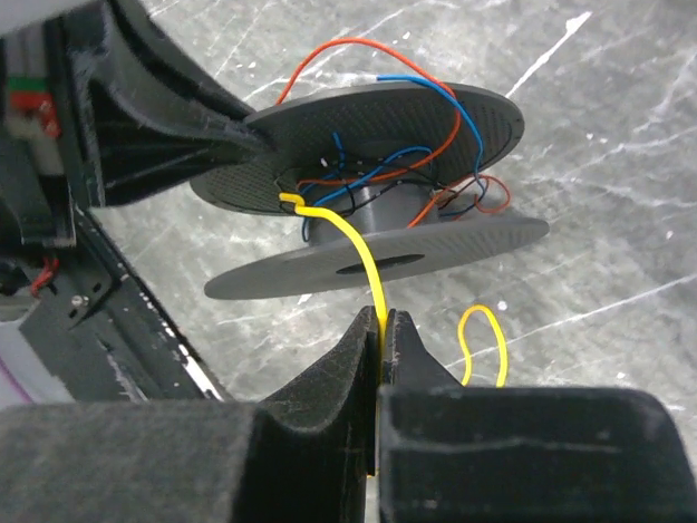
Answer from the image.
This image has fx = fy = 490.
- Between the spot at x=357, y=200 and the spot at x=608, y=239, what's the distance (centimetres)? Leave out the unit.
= 20.5
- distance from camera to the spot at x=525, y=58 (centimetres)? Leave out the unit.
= 36.9
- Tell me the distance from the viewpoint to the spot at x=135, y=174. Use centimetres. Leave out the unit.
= 20.2
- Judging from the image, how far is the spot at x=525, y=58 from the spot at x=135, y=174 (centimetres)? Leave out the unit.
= 30.7
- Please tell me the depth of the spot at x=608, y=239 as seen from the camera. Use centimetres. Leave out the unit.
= 33.8
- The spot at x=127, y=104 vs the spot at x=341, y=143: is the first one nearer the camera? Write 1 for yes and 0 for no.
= 1
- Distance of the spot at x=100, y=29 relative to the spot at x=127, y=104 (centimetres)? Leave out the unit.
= 2.0
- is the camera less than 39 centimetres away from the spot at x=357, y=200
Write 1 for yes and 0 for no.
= 1
